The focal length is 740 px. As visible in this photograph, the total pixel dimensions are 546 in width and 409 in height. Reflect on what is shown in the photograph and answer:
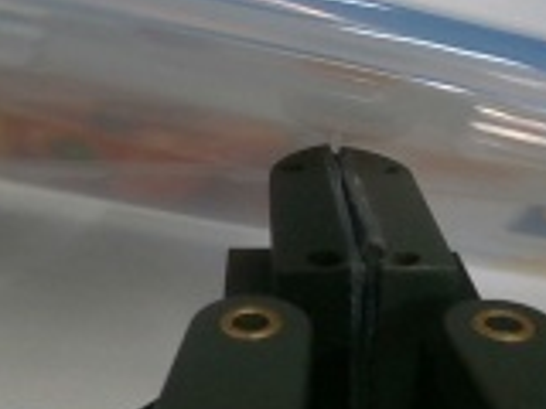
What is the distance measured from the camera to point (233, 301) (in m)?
0.082

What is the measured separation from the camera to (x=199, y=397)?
67 mm

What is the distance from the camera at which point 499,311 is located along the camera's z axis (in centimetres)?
8.0

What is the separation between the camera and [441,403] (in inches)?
3.13

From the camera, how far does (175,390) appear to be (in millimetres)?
68

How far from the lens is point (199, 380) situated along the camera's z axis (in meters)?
0.069

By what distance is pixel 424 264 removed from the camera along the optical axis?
0.084 meters

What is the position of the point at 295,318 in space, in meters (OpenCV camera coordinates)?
(0.002, 0.012, 0.079)

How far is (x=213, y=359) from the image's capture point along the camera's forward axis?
7.2 cm

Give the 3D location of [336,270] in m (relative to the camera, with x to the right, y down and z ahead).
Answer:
(0.007, 0.008, 0.084)

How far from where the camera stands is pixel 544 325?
0.077 meters
